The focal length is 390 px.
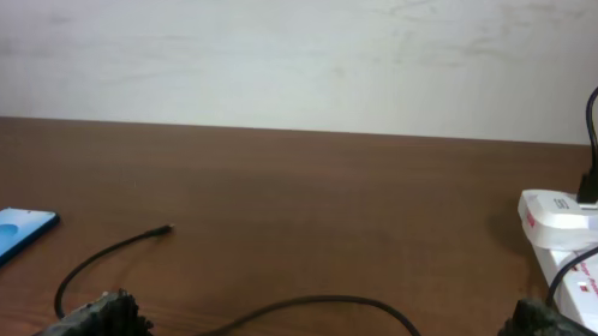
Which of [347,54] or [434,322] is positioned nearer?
[434,322]

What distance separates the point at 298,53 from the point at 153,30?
0.771ft

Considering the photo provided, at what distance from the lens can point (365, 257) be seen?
367 millimetres

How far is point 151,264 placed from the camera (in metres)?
0.38

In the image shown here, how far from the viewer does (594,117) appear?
53.5cm

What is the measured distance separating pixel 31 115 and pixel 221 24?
1.418 ft

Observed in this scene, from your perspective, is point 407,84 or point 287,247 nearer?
point 287,247

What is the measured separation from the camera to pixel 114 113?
0.72 meters

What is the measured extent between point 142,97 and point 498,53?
0.57 m

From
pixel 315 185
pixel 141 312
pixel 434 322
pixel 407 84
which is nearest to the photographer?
pixel 434 322

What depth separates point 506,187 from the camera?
461 millimetres

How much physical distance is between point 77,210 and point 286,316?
0.30m

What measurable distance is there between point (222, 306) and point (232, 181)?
210 millimetres

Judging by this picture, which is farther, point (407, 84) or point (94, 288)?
point (407, 84)

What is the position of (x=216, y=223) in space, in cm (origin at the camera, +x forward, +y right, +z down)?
(43.0, -8.8, 6.1)

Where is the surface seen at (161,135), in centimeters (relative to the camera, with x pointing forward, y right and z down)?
(66.2, -22.6, -5.4)

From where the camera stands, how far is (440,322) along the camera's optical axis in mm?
294

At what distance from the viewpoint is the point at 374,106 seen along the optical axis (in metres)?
0.60

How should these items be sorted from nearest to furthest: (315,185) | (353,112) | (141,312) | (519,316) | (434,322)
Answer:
(519,316) → (434,322) → (141,312) → (315,185) → (353,112)

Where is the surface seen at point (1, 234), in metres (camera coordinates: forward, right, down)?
(0.421, -0.305, 0.069)

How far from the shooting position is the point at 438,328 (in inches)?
11.42

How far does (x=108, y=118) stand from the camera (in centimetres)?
72.6

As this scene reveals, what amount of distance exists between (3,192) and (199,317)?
36.6 cm
